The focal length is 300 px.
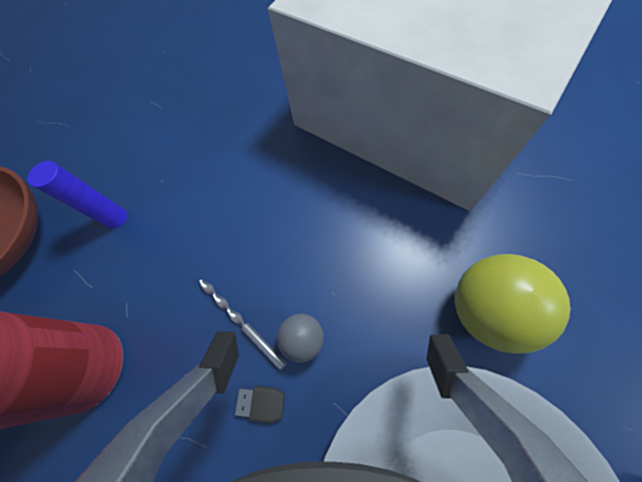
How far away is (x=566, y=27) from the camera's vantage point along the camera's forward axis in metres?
0.148

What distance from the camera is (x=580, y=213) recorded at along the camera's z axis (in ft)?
0.693

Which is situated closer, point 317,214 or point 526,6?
point 526,6

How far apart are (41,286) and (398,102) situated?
0.282 m

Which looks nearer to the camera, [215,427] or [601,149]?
[215,427]

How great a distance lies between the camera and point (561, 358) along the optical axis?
18.0cm

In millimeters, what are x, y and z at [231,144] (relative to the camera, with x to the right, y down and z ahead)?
(-77, -83, 259)

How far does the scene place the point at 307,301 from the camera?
0.205 meters

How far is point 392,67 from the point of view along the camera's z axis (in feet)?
0.519

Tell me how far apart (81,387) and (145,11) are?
384 mm

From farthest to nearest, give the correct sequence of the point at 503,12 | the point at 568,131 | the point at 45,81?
the point at 45,81 > the point at 568,131 > the point at 503,12

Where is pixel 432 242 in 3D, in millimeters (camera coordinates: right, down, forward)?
(79, 1, 212)

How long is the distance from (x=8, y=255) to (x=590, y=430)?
0.376 m

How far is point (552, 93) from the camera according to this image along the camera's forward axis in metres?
0.135

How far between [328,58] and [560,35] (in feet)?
0.382

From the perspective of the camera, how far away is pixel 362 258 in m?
0.212

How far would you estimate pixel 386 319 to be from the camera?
0.643 ft
